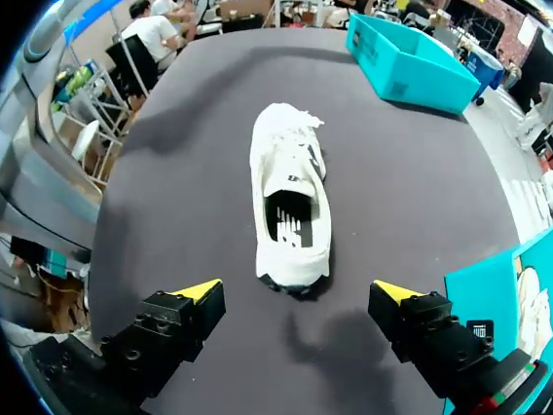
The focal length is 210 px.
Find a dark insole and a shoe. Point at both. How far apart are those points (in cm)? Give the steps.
Dark insole: pixel (288, 218), depth ≈ 24.8 cm
Shoe: pixel (288, 198), depth ≈ 25.7 cm
Offset across the image ≈ 2.5 cm
Depth offset = 25.7 - 24.8 = 0.9 cm
Straight-line distance = sqrt(offset across the image^2 + depth offset^2) = sqrt(2.5^2 + 0.9^2) = 2.7 cm
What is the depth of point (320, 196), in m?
0.217
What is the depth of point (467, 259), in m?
0.267
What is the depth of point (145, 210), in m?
0.285
